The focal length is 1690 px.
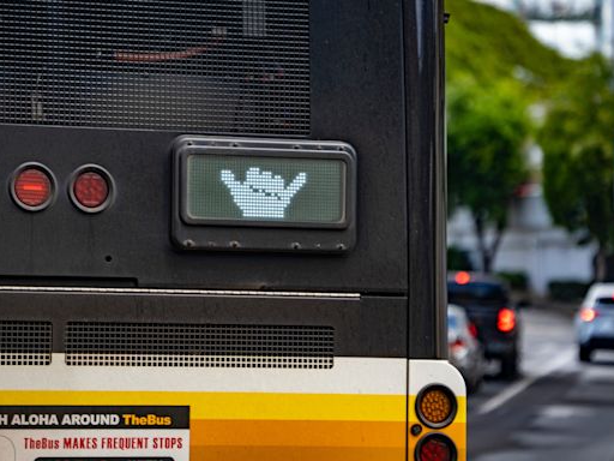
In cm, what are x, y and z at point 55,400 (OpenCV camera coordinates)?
(-78, 53, 525)

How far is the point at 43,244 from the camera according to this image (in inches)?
208

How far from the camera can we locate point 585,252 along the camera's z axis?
73070 millimetres

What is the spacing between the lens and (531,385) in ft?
96.4

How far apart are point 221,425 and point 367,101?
46.1 inches

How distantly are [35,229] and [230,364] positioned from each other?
75 centimetres

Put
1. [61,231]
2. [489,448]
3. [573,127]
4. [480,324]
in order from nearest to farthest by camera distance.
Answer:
[61,231], [489,448], [480,324], [573,127]

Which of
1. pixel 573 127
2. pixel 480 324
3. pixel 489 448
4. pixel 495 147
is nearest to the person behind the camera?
pixel 489 448

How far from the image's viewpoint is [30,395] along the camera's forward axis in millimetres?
5233

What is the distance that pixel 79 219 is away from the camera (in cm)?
531

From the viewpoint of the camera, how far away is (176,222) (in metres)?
5.34

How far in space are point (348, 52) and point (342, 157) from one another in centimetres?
38

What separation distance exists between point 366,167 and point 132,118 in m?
0.78

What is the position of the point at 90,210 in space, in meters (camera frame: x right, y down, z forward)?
(-0.68, -0.06, 5.31)

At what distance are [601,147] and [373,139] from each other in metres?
50.5

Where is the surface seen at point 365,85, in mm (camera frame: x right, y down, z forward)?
(193, -479, 5587)

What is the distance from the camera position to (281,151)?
5433 millimetres

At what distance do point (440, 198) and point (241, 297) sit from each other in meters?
0.76

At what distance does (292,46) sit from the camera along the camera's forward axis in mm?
5574

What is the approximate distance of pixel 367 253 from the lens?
5513mm

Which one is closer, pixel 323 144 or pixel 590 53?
pixel 323 144

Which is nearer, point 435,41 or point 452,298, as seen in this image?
point 435,41

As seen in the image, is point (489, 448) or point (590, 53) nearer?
point (489, 448)
